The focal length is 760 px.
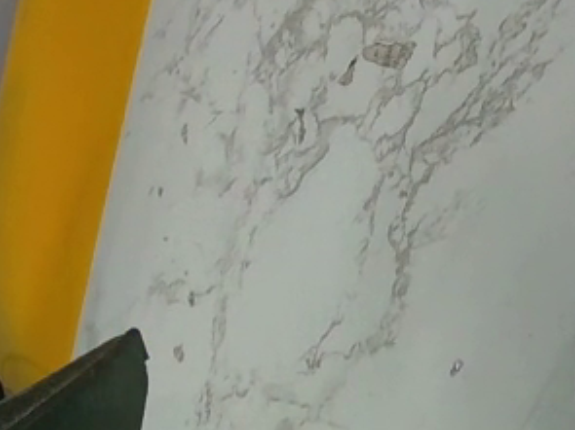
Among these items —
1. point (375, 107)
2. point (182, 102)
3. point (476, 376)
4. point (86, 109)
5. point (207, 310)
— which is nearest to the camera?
point (476, 376)

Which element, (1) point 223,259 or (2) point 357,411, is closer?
(2) point 357,411

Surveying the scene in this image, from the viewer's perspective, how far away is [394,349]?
223 millimetres

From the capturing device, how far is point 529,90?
0.639ft

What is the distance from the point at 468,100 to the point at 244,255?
0.12m

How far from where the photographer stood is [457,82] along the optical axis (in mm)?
218

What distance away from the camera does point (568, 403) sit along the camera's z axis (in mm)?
169

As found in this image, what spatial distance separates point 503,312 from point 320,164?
10.1 cm

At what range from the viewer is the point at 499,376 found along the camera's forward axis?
0.614 feet

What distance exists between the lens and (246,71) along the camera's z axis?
1.079ft

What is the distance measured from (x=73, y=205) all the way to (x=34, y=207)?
0.211 feet

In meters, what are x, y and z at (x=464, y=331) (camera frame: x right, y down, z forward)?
(0.048, 0.031, 0.200)

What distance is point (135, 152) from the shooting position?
1.381 ft

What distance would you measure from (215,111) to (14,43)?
0.34 m

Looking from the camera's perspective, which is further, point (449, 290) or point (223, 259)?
point (223, 259)

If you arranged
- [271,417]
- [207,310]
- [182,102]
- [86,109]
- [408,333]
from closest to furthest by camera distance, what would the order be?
1. [408,333]
2. [271,417]
3. [207,310]
4. [182,102]
5. [86,109]

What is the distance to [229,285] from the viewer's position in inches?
12.33

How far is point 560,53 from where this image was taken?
188 mm

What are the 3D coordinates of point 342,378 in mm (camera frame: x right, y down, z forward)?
(18, 52, 241)

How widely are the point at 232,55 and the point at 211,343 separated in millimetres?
126

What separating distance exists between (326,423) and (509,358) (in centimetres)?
7.9

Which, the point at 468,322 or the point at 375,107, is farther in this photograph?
the point at 375,107

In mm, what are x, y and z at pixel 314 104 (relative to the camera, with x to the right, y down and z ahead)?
(11, -40, 281)
